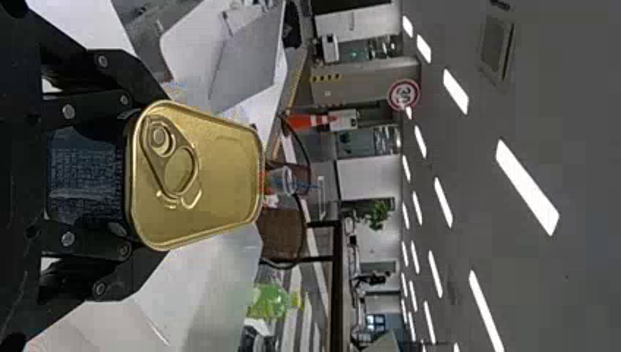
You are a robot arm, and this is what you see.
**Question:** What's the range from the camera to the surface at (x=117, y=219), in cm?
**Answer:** approx. 12.5 centimeters

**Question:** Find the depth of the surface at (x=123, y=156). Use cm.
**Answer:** approx. 12.3 centimeters

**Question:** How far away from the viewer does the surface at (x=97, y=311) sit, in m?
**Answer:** approx. 0.381 meters

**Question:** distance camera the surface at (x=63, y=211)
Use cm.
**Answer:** approx. 12.3 centimeters

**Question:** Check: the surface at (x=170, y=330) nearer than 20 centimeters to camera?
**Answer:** no

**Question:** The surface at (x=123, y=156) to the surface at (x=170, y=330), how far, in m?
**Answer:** approx. 0.461 meters

